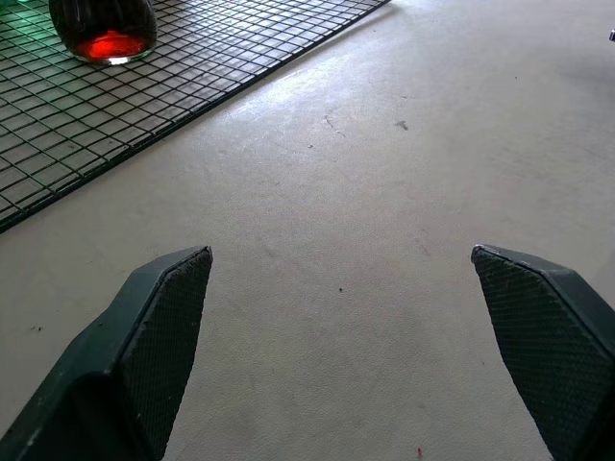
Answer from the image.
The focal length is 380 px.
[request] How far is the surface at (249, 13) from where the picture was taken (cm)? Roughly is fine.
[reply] Approximately 28 centimetres.
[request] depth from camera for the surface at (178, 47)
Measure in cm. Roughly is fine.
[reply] 24 centimetres or so.
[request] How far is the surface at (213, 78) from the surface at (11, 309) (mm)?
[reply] Straight line: 157 millimetres.
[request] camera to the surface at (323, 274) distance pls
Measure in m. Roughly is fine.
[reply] Somewhere near 0.14 metres.
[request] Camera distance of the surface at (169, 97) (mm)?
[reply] 201 millimetres or so.
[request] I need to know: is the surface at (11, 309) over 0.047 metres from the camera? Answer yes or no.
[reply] yes
